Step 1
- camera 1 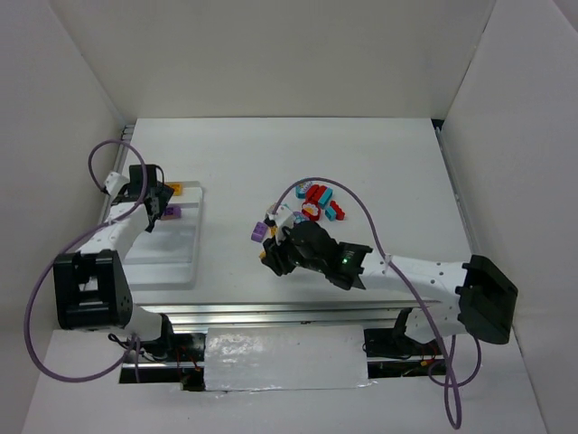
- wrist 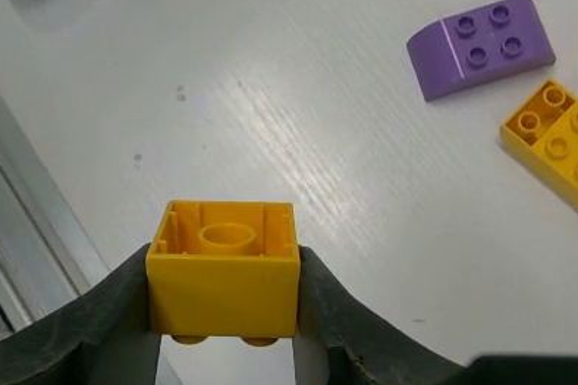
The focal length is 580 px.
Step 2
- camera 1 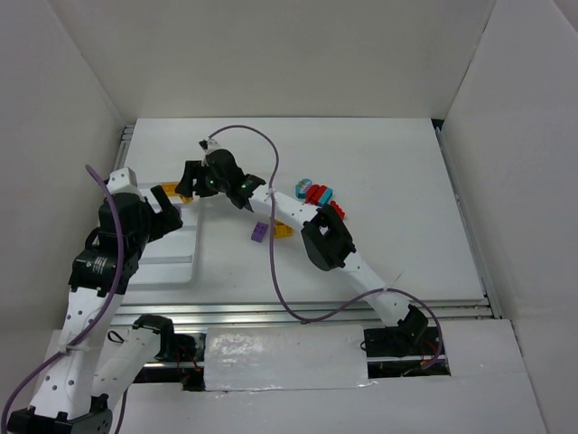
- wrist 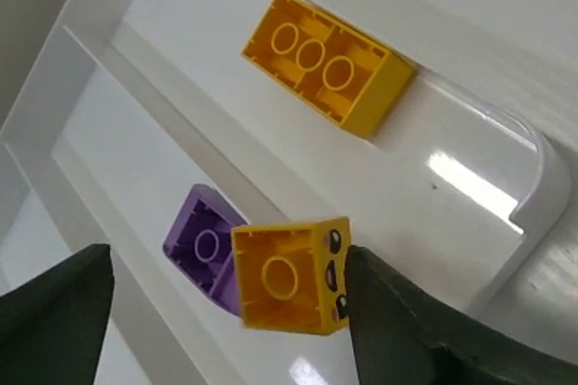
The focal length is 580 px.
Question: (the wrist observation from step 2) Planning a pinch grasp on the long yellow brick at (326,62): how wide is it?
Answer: 3.1 cm

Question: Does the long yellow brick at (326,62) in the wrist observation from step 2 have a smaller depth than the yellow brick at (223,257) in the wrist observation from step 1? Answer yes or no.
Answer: no

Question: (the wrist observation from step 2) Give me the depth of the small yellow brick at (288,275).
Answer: 16.8 cm

